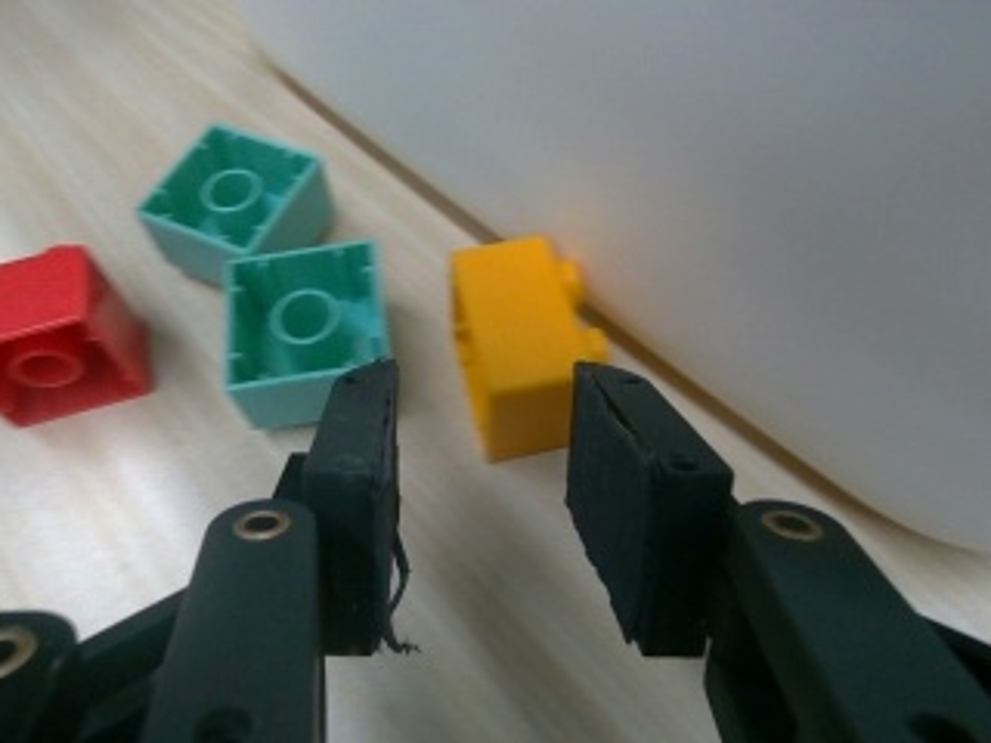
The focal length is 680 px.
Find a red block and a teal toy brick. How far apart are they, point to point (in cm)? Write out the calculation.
Red block: pixel (32, 338), depth ≈ 13.3 cm
Teal toy brick: pixel (236, 205), depth ≈ 15.1 cm
Offset across the image ≈ 4.7 cm
Depth offset = 15.1 − 13.3 = 1.8 cm
Straight-line distance = √(offset across the image² + depth offset²) = √(4.7² + 1.8²) = 5.0 cm
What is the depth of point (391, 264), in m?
0.167
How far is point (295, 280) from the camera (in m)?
0.145
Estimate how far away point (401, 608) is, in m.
0.127
